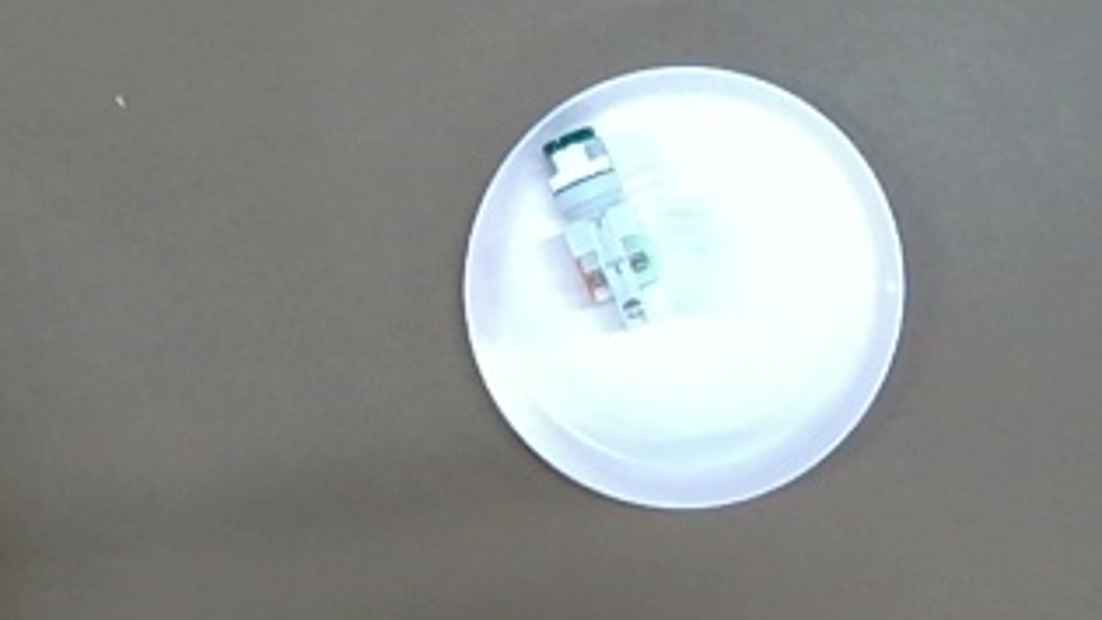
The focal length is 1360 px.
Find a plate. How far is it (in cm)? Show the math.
Location: (704, 404)
Edge pixels: (685, 68), (685, 506)
Apparent span = 506 − 68 = 438 px
Physical span ≈ 18.4 cm
Distance from the camera = focal length × physical span ÷ apparent span = 1360 × 18.4 ÷ 438 = 57.1 cm
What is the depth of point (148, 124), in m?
0.58
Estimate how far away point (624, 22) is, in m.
0.57
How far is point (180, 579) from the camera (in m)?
0.61
